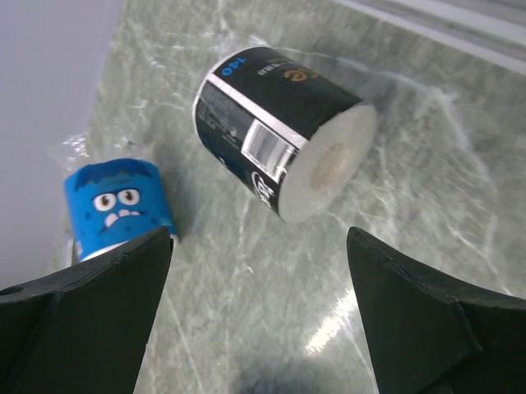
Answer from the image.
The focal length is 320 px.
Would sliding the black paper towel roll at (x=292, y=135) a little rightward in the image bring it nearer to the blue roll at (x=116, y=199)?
no
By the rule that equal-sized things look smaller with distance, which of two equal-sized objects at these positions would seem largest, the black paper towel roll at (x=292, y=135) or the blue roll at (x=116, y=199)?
the black paper towel roll
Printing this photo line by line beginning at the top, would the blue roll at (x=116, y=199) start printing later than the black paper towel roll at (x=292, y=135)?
yes
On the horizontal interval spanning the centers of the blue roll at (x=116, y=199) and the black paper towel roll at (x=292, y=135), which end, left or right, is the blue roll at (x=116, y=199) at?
left
